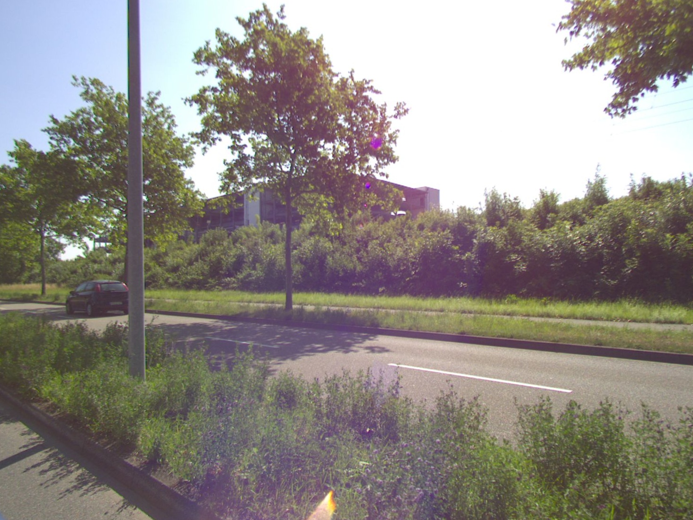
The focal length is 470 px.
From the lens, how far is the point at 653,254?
62.1 ft

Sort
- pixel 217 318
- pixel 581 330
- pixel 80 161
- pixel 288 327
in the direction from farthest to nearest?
1. pixel 80 161
2. pixel 217 318
3. pixel 288 327
4. pixel 581 330

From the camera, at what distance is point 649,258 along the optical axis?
62.6 ft

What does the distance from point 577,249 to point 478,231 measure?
285 inches

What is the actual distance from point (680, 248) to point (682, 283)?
4.99 feet

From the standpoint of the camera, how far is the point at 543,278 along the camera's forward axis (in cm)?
2149

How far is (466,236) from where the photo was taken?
28006mm

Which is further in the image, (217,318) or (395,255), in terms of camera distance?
(395,255)

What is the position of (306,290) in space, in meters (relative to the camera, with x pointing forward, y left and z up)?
(31.91, 2.69, -1.99)

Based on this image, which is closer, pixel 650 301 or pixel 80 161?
pixel 650 301

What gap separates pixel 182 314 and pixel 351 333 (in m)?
9.37

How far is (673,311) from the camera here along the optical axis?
46.1 ft

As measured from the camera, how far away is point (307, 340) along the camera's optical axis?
11.2 m

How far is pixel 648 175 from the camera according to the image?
86.8ft

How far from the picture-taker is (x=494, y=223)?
28.5 m

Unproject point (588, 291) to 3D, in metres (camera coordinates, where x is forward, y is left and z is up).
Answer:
(20.33, -10.43, -1.35)

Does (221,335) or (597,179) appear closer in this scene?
(221,335)

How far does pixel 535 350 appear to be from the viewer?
909 cm

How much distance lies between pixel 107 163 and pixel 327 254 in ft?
48.2

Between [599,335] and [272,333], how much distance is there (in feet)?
25.7

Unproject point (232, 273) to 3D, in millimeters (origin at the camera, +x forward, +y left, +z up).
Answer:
(40356, 9761, -1090)

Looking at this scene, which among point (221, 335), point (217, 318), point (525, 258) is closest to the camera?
point (221, 335)

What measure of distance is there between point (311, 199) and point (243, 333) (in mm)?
8604
